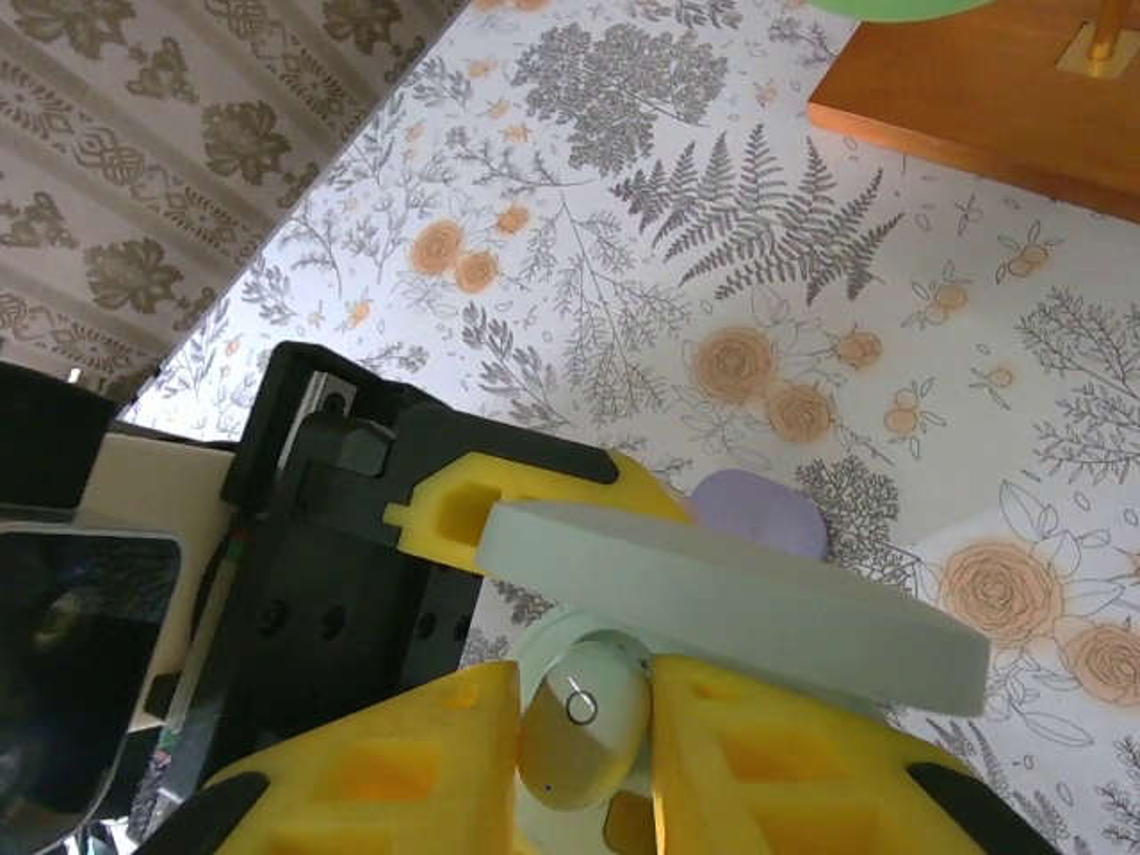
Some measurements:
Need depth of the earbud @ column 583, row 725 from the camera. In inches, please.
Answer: 3.4 inches
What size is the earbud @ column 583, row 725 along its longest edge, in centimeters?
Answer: 2.1 centimeters
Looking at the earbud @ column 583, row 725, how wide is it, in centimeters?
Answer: 1.5 centimeters
